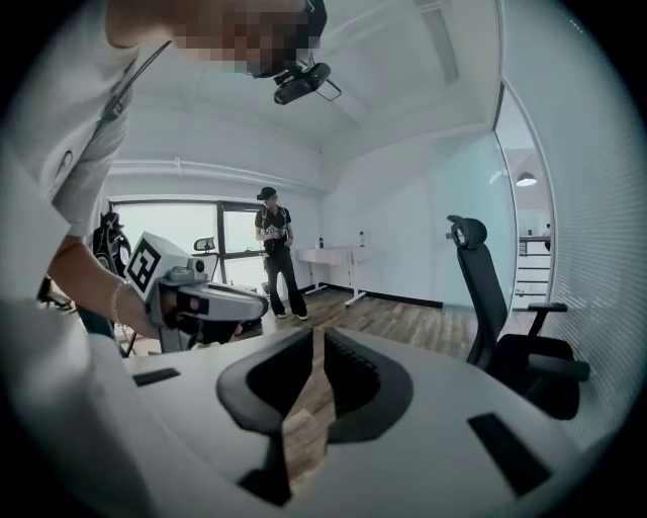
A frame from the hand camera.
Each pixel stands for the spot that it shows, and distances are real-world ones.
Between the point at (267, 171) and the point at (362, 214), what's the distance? Somewhere around 1.65 m.
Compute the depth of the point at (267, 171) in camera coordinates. Estimated at 1.95 m.
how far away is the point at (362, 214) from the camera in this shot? Roughly 2.52 m from the viewpoint.
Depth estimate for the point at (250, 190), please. 2.23 m or so.
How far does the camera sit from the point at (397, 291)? Somewhere near 2.23 m.
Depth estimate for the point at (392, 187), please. Somewhere near 2.09 m.
